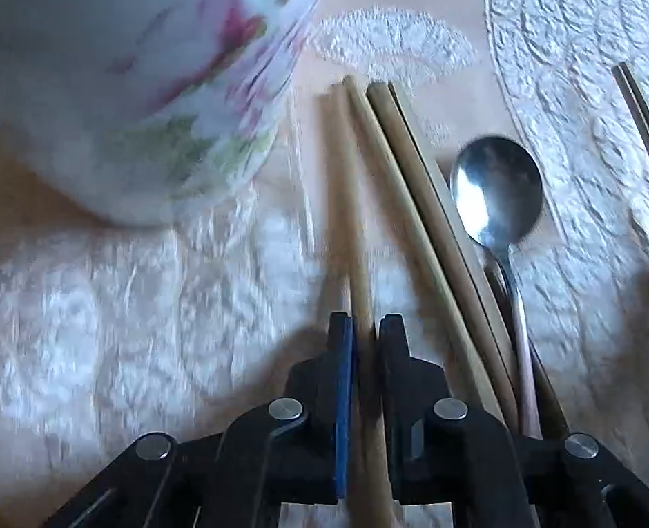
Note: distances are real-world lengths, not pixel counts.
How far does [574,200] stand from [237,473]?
0.154 m

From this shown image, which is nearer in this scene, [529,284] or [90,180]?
[90,180]

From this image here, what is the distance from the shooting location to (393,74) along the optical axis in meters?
0.152

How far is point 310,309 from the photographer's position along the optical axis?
0.122 m

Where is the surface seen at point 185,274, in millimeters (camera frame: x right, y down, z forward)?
(-41, 4, 122)

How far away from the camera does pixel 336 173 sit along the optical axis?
137 millimetres

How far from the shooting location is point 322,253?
12.8 cm

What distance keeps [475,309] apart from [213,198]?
0.280 ft

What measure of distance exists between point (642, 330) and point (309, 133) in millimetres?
150

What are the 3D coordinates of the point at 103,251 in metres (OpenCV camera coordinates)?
(-0.069, -0.003, 0.120)

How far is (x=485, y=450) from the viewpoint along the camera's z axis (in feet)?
0.219

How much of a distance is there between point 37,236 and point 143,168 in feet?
0.210

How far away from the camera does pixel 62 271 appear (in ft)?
0.376

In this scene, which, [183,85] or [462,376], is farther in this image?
[462,376]

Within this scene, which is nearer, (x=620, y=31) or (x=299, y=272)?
(x=299, y=272)

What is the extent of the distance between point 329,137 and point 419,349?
0.076 meters

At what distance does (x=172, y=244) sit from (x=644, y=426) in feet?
0.595

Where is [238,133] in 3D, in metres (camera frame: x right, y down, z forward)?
(-0.020, -0.029, 0.093)

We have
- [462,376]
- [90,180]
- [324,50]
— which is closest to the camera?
[90,180]

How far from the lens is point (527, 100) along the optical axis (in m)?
0.159

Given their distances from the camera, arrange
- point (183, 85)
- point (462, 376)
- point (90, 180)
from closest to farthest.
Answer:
point (183, 85) < point (90, 180) < point (462, 376)

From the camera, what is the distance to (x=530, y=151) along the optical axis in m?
0.150

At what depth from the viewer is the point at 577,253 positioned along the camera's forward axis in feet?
0.464
